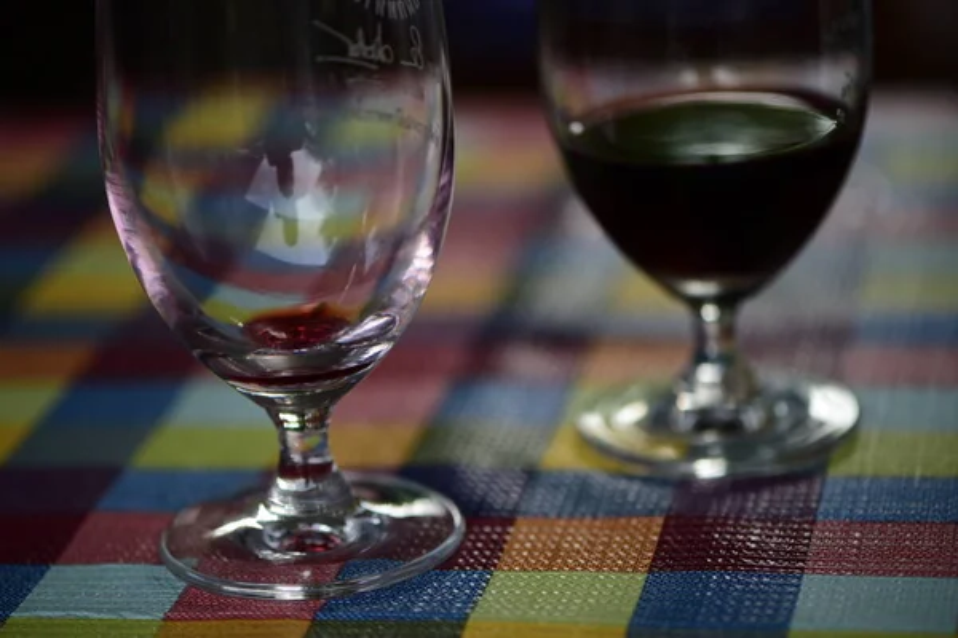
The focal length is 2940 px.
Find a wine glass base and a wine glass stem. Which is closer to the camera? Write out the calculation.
Wine glass base: pixel (313, 544), depth ≈ 60.5 cm
Wine glass stem: pixel (716, 364), depth ≈ 68.2 cm
Depths: 60.5 < 68.2
Closer: wine glass base
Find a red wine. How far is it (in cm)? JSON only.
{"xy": [711, 181], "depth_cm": 64.2}
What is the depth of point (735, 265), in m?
0.660
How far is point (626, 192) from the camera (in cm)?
65.0
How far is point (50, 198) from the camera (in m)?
0.882
